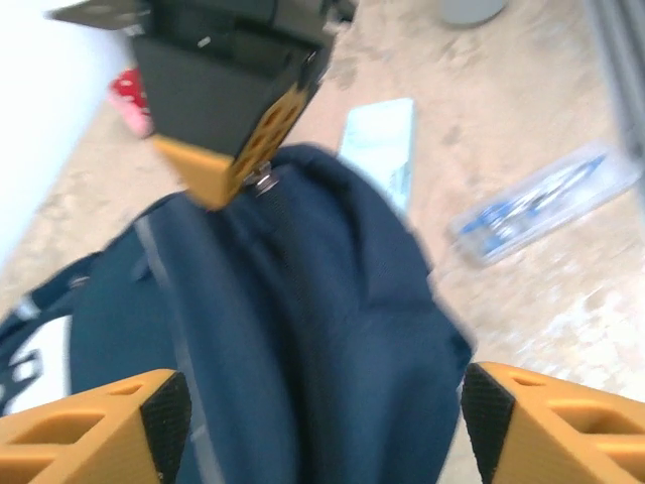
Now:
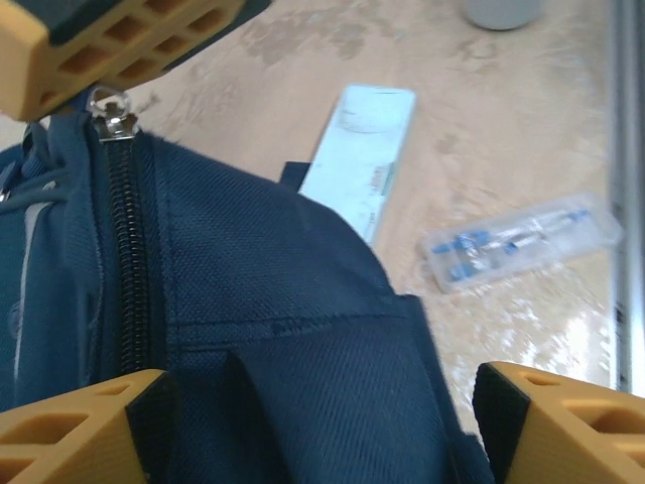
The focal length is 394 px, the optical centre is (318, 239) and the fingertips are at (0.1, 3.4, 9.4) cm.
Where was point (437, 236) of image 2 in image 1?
[463, 217]
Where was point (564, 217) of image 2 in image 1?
[581, 168]
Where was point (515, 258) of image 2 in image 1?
[542, 218]
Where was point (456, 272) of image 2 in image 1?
[488, 245]
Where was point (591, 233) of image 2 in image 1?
[611, 176]
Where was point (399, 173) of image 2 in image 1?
[415, 172]
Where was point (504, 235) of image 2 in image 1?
[526, 200]
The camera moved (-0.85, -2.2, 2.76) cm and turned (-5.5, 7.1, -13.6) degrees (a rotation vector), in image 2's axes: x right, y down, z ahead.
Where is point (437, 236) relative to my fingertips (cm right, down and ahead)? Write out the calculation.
Same point in image 1: (463, 217)
Lens distortion: small
With the camera's turn undone = (463, 217) rotated by (5.5, -7.1, 13.6) degrees = (416, 209)
Disparity in y = 209 - 236 = -27 px
Pixels from centre = 209 - 239 = -30 px
Depth = (focal length * move down - pixels from centre * move ahead) / disparity = (394 * (-2.2) - (-30) * 2.76) / (-27) = (-866.8 - (-82.8)) / (-27) = -784 / (-27) = 29.0 cm
Right of the camera = (x - centre x) * depth / focal length = (437 - 318) * 29.0 / 394 = 8.8 cm
Down from the camera = (y - centre y) * depth / focal length = (236 - 239) * 29.0 / 394 = -0.2 cm
From the fingertips = (right, down, depth) - fingertips = (8.8, -0.2, 29.0) - (0.1, 3.4, 9.4) = (8.7, -3.6, 19.6) cm
Would the fingertips close on that exact spot? no
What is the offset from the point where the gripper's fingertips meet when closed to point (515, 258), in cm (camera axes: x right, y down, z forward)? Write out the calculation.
Same point in image 1: (542, 218)
Lens distortion: small
With the camera's turn undone = (542, 218) rotated by (5.5, -7.1, 13.6) degrees = (485, 227)
Disparity in y = 227 - 258 = -31 px
Pixels from centre = 227 - 239 = -12 px
Depth = (focal length * move down - pixels from centre * move ahead) / disparity = (394 * (-2.2) - (-12) * 2.76) / (-31) = (-866.8 - (-33.12)) / (-31) = -833.68 / (-31) = 26.9 cm
Right of the camera ~ 13.6 cm
Down from the camera ~ 1.3 cm
From the fingertips = (right, down, depth) - fingertips = (13.6, 1.3, 26.9) - (0.1, 3.4, 9.4) = (13.5, -2.1, 17.5) cm
Would the fingertips close on that exact spot? no
